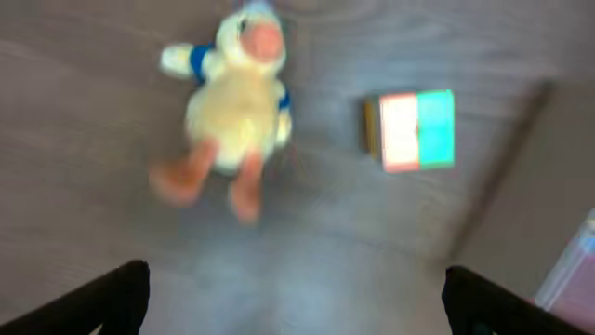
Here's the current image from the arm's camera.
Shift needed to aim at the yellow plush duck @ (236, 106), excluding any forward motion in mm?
That's 41mm to the left and 20mm up.
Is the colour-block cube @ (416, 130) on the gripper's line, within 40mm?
no
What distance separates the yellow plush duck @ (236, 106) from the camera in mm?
Looks like 202mm.
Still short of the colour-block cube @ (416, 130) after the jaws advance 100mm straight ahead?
yes
